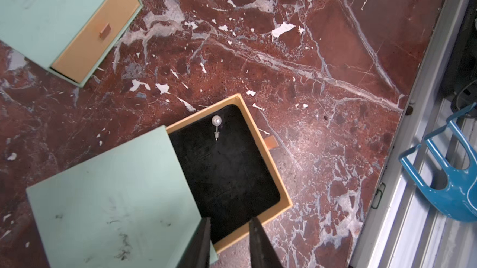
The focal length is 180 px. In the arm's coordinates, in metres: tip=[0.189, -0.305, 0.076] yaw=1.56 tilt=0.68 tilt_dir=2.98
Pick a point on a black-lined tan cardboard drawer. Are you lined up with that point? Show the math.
Black-lined tan cardboard drawer: at (224, 173)
Spot straight below the gripper: (223, 208)
Gap right in the image ~ 0.002 m
Gap up in the image ~ 0.024 m
Image right, in the arm's axes = (cos(yaw), sin(yaw)) = (cos(1.56), sin(1.56)) = (0.011, 1.000)
Image up, in the arm's axes = (-sin(yaw), cos(yaw)) = (-1.000, 0.011)
Move = gap right * image right + gap up * image up = 0.002 * (0.011, 1.000) + 0.024 * (-1.000, 0.011) = (-0.024, 0.002) m
Target = tip + move = (0.189, -0.305) + (-0.024, 0.002) = (0.165, -0.303) m
Distance to move = sqrt((-0.024)**2 + 0.002**2) = 0.024 m
Lined up (within 0.02 m)? 0.024 >= 0.02, so no
